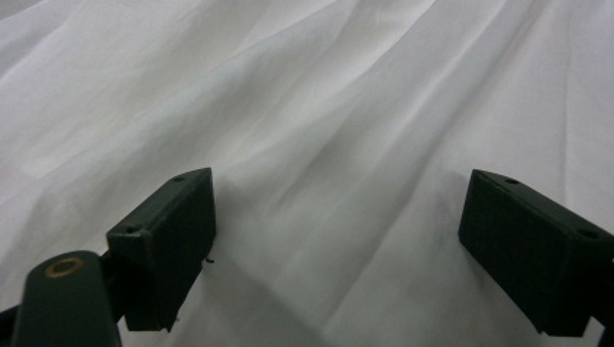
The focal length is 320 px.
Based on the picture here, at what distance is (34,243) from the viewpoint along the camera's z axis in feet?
0.422

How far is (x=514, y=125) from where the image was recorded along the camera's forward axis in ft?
0.456

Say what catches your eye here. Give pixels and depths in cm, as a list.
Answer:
- cloth (326,94): 15.1 cm

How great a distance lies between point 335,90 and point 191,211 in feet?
0.312

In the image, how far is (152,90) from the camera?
6.14 inches

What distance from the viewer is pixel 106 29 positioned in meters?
0.168

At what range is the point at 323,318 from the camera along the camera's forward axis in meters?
0.116

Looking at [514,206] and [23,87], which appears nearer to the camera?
[514,206]

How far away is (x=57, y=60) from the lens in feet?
0.530

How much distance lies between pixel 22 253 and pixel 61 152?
0.046 metres

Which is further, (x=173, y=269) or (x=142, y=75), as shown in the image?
(x=142, y=75)

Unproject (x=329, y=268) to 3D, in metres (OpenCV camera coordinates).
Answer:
(0.009, 0.037, 0.122)

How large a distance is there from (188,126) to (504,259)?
0.132m

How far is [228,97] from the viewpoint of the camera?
150 millimetres

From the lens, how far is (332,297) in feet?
0.390

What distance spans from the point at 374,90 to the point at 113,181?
0.124m

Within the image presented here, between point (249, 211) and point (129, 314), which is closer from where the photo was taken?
point (129, 314)

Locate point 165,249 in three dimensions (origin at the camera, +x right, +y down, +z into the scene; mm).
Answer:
(-32, 17, 70)
